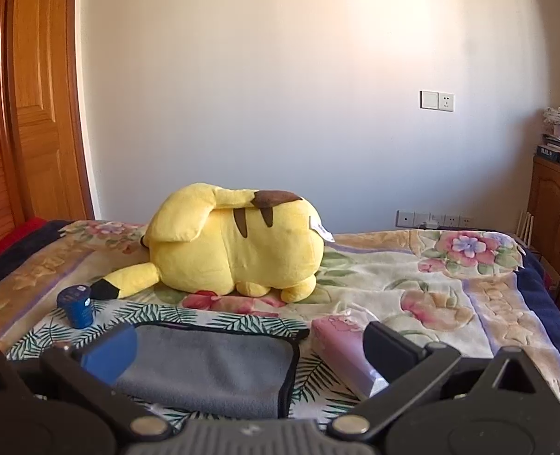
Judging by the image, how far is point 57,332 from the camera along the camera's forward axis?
524 mm

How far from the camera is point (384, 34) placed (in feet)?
4.504

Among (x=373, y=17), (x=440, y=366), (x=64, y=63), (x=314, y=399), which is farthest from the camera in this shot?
(x=64, y=63)

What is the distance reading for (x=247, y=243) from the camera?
693 mm

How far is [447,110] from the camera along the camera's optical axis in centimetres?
143.7

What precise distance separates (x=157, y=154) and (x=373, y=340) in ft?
6.029

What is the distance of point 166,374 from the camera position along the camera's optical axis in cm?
44.7

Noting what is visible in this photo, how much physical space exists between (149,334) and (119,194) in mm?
1582

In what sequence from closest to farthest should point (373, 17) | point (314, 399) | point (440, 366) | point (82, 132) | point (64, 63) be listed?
1. point (440, 366)
2. point (314, 399)
3. point (373, 17)
4. point (64, 63)
5. point (82, 132)

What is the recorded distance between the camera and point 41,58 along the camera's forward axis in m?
1.319

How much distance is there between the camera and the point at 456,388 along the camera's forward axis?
0.253ft

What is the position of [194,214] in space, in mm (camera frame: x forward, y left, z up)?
(682, 173, 28)

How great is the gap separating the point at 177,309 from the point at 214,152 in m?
1.226

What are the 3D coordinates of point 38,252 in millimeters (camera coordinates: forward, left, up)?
(779, 666, -63)

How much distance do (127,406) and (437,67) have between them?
172.8 cm

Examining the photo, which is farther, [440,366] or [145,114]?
[145,114]

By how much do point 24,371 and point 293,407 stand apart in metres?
0.408

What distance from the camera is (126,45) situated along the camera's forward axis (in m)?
1.553

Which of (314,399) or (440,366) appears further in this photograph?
(314,399)

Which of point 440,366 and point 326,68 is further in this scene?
point 326,68

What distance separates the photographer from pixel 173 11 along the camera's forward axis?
146.3 centimetres

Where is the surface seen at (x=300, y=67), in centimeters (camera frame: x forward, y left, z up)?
(149.5, -10.9, 75.4)

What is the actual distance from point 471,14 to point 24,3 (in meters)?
2.208
